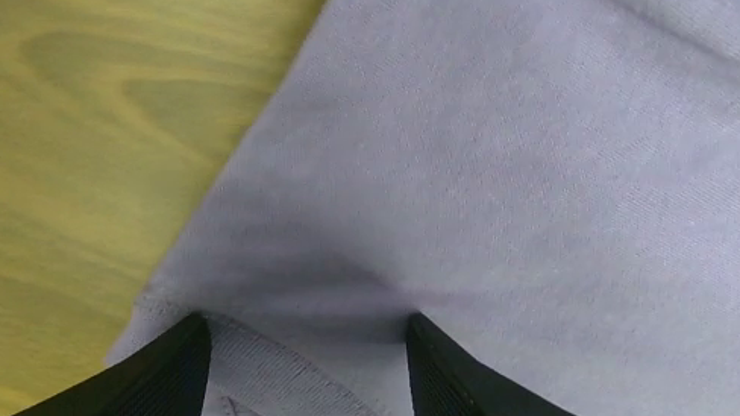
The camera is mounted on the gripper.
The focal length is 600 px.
Operator: How far is the lavender cloth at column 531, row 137 displaced sideways from the gripper fingers?
Robot: 0.05 m right
Operator: Camera distance of the lavender cloth?
Robot: About 0.13 m
